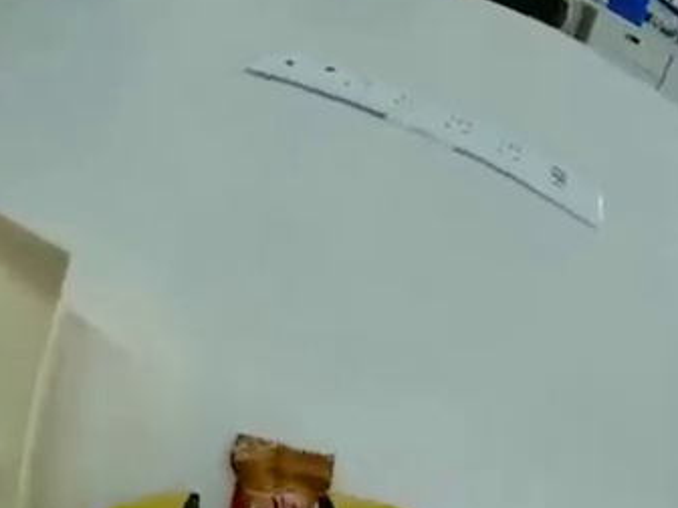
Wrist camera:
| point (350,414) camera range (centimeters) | 15.8 |
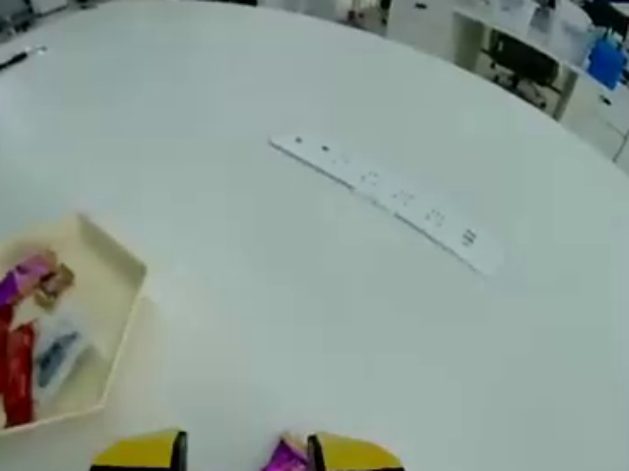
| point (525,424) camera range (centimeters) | 23.6 |
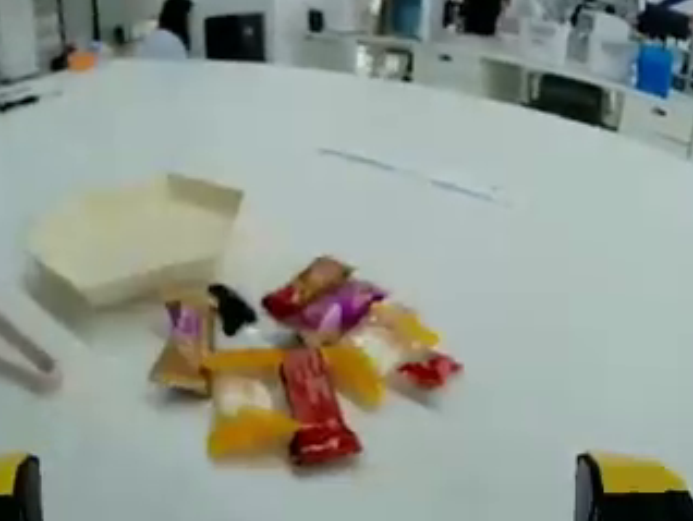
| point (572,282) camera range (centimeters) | 39.8 |
